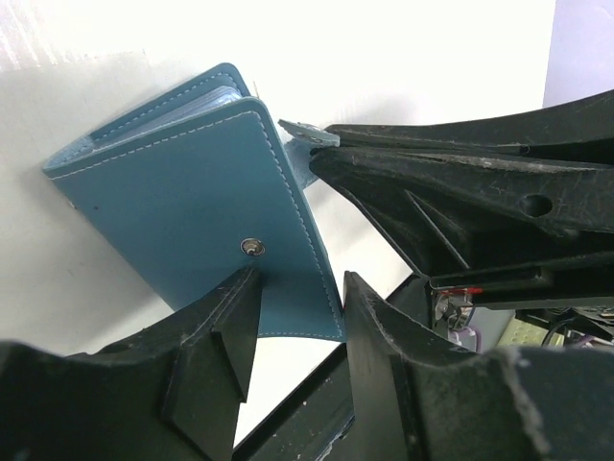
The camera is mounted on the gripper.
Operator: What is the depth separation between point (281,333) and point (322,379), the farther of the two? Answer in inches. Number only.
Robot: 5
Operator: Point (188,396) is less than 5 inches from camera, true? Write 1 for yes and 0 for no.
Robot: 1
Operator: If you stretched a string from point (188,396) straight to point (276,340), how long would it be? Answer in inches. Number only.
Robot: 7
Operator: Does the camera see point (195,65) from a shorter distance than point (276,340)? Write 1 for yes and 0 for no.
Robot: 1
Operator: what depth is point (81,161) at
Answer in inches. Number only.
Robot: 5
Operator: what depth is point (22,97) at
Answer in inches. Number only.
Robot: 5
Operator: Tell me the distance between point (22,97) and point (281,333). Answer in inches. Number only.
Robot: 5
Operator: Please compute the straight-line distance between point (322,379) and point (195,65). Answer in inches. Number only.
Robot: 9
